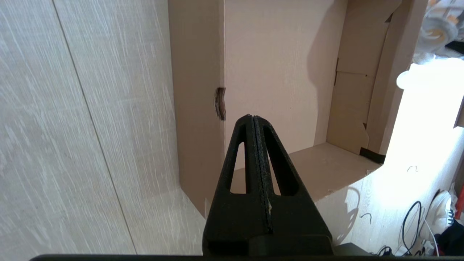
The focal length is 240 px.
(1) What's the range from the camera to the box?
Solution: about 33.6cm
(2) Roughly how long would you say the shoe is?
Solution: about 21.1cm
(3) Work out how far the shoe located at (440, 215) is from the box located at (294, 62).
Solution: about 105.4cm
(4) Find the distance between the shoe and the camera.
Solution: about 93.5cm
